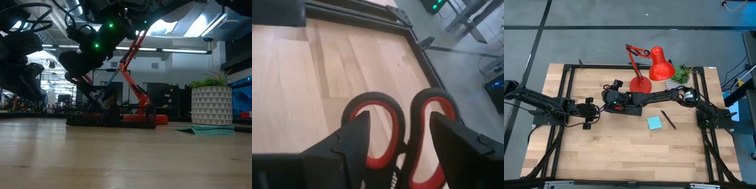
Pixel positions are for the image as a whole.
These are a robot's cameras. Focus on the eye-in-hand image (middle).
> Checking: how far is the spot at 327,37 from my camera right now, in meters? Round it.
0.31
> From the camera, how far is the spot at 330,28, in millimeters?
322
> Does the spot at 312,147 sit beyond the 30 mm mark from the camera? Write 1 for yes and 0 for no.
1
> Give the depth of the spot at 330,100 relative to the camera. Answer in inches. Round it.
10
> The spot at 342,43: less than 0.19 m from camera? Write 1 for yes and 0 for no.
0
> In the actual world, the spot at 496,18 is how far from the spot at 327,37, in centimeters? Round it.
542
